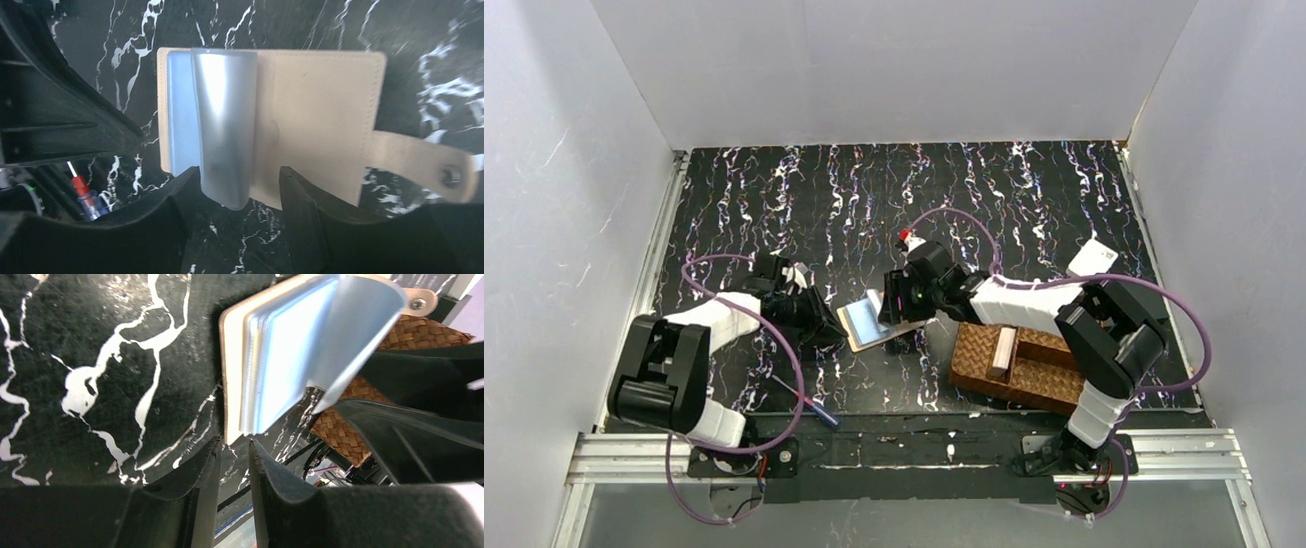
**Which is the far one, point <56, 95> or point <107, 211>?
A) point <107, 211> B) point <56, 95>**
A

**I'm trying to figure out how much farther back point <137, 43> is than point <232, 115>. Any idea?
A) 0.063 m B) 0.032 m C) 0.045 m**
A

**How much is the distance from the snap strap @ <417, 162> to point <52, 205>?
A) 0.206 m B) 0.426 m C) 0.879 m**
B

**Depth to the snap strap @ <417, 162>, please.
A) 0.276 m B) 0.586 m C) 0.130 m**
C

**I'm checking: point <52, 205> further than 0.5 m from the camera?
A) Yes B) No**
B

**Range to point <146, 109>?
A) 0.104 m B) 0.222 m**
B

